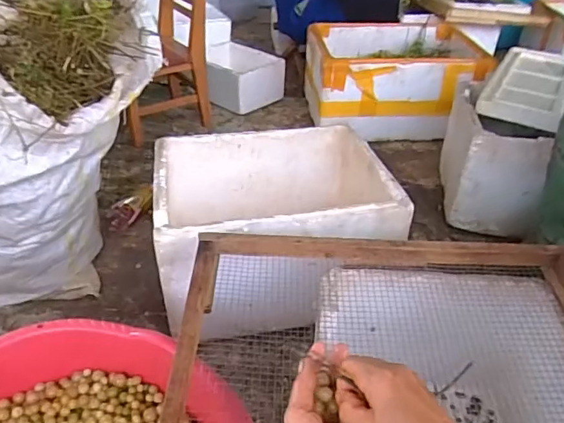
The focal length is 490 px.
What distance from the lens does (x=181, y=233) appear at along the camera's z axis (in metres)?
0.850

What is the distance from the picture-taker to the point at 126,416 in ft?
2.215

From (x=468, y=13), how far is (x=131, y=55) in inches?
62.09

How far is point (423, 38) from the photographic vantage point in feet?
6.342

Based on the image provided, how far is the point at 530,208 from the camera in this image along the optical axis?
1.236 m

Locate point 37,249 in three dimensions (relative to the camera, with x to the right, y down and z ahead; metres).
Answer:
(-0.494, 0.078, 0.991)

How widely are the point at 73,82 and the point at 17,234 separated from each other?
30.3 centimetres

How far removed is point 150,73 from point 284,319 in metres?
0.554

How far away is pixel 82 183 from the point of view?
97.6 cm

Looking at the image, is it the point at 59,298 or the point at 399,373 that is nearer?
the point at 399,373

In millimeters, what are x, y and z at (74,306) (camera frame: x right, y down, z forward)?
(-463, 212, 1093)

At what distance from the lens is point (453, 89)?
1.641 metres

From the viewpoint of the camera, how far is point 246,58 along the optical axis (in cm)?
210.2

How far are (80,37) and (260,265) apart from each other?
55.0 cm

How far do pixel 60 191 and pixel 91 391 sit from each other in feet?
1.280

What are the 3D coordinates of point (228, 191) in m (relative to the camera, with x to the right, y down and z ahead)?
(-0.137, -0.050, 1.244)

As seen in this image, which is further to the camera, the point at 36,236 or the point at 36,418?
the point at 36,236

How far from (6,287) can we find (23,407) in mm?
413

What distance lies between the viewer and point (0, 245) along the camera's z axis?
0.920 m

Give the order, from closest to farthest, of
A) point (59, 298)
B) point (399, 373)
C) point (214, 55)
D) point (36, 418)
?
point (399, 373), point (36, 418), point (59, 298), point (214, 55)

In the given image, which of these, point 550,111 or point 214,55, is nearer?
point 550,111

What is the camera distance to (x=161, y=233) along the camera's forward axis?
0.854 metres

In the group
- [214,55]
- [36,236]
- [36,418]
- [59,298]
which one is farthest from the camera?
[214,55]
